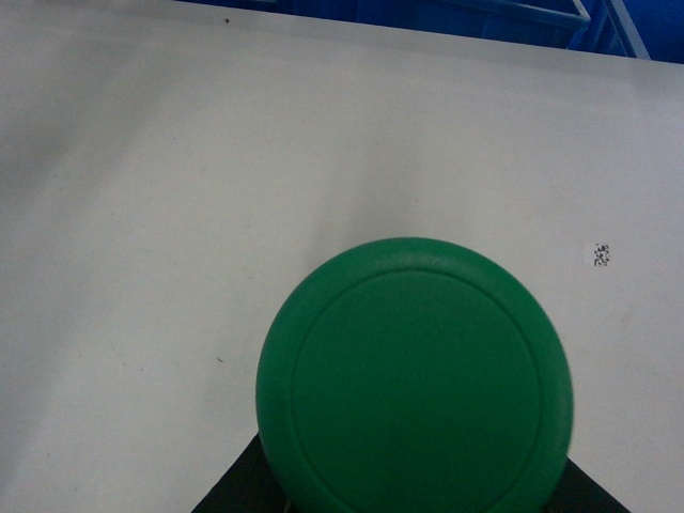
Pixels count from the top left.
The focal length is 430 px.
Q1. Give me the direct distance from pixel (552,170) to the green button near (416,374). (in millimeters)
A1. approximately 314 millimeters

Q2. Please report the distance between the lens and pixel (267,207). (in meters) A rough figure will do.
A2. approximately 0.30 meters

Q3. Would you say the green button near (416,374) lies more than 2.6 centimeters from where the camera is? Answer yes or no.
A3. yes

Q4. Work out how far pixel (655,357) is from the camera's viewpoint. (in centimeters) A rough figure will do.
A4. approximately 25 centimeters

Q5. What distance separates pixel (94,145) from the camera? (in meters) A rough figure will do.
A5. approximately 0.33 meters

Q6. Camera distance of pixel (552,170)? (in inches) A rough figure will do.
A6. approximately 13 inches

